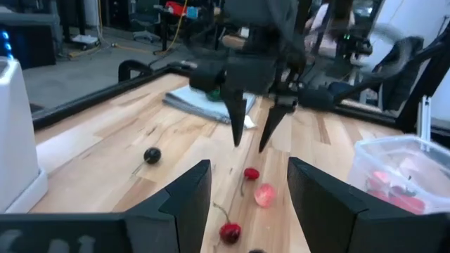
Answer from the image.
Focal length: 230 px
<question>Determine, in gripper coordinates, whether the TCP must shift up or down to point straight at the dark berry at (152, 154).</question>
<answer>down</answer>
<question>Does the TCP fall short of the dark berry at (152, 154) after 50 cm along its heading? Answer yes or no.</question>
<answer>No</answer>
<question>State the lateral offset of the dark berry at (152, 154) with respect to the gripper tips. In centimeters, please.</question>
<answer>left by 11.9</answer>
